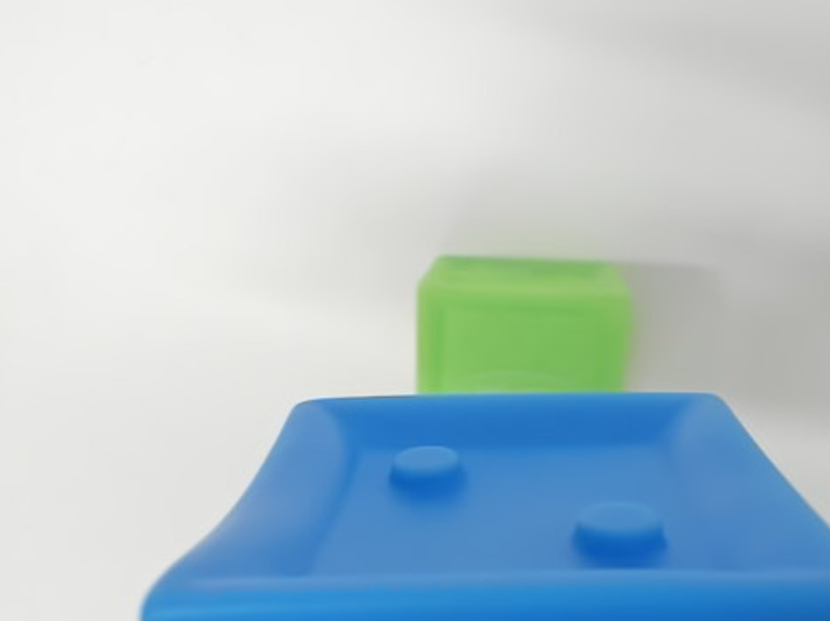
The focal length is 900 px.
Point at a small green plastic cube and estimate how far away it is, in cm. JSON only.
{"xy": [506, 325], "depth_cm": 22.9}
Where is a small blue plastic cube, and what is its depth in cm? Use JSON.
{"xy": [473, 616], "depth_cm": 7.0}
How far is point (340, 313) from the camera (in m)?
0.280
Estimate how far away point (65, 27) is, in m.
0.258
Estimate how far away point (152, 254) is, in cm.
27.6
